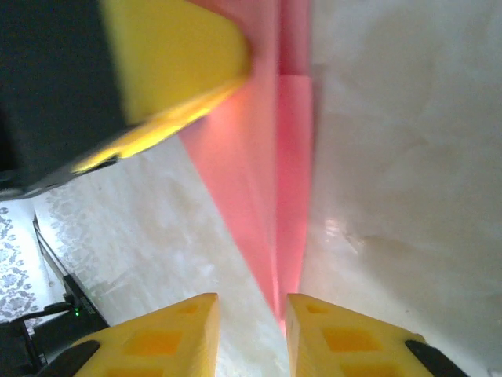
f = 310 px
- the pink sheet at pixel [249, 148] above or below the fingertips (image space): Above.
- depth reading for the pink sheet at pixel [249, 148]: 4.8 inches.
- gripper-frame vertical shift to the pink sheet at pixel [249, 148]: 1.4 inches up.
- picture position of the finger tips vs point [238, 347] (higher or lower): Higher.
